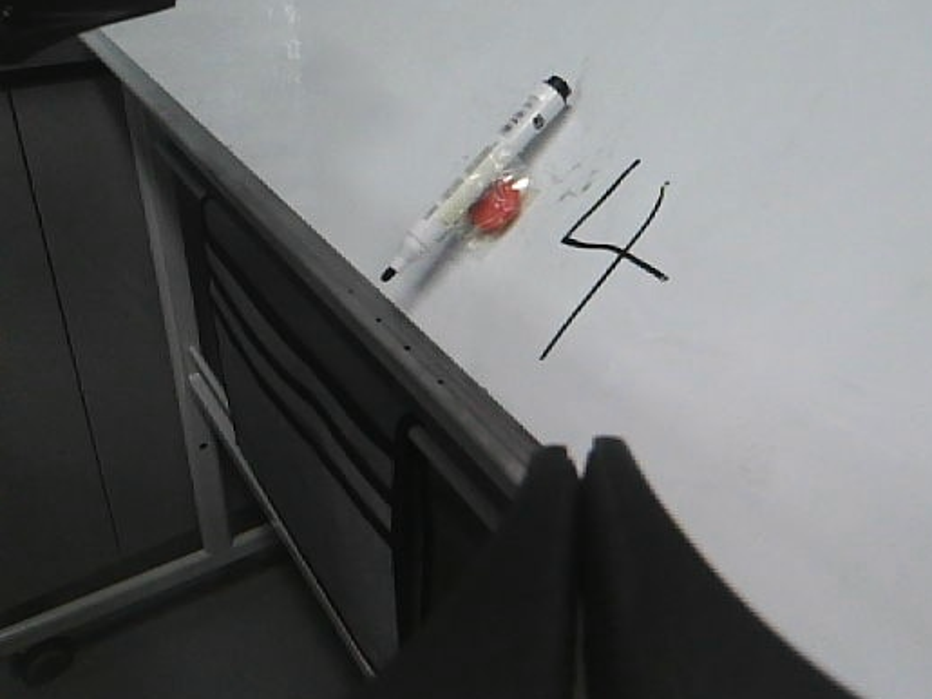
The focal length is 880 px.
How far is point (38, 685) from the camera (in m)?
1.206
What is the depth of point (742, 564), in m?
0.291
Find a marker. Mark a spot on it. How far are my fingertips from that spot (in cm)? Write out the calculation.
Where the fingertips would meet: at (589, 508), depth ≈ 11.7 cm
Marker: at (547, 100), depth ≈ 42.8 cm
Ahead = object depth - fingertip depth = 42.8 - 11.7 = 31.1 cm
Right of the fingertips ≈ -1.9 cm
Down from the fingertips ≈ -11.3 cm
Distance = √(ahead² + right² + down²) = √(31.1² + (-1.9)² + (-11.3)²) = 33.1 cm
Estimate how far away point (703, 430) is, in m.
0.321
